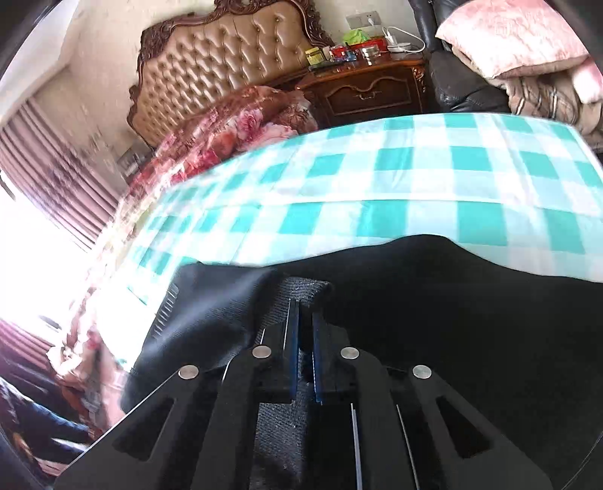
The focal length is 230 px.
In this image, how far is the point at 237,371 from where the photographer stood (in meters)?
0.07

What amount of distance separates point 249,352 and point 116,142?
2.66 metres

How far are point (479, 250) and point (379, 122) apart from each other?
0.30 meters

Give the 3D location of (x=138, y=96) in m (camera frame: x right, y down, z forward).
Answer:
(-1.447, -1.349, 1.313)

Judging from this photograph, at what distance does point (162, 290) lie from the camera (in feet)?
1.31

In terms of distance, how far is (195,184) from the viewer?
0.64m

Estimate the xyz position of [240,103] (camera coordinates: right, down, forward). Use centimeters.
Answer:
(-33.1, -77.8, 102.2)

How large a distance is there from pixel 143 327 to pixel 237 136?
2.734 feet

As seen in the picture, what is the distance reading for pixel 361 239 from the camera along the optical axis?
24.8 centimetres

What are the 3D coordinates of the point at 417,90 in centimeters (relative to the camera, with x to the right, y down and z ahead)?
(46.5, -64.7, 69.0)

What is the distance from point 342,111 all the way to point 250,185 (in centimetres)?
72.1

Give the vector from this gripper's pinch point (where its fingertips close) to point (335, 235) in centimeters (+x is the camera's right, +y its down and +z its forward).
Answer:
(3.7, -5.4, 13.9)

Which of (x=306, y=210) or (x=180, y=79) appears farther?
(x=180, y=79)

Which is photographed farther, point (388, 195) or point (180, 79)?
point (180, 79)

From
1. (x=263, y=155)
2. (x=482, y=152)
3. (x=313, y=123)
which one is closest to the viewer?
(x=482, y=152)

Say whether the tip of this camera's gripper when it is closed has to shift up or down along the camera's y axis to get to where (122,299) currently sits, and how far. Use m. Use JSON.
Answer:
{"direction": "down", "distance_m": 0.095}

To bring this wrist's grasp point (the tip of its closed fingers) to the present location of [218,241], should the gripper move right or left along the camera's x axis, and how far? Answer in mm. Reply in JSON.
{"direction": "left", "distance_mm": 147}

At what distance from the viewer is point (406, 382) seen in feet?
0.21

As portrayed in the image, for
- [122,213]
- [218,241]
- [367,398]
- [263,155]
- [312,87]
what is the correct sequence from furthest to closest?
[122,213] > [312,87] > [263,155] > [218,241] > [367,398]

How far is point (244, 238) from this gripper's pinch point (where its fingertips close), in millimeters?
243

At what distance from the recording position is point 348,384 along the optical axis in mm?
65

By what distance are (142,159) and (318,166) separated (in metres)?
2.37

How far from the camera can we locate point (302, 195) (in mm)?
341

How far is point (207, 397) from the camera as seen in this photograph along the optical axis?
0.06 meters

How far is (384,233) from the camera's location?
9.36 inches

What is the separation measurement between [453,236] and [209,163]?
2.890 ft
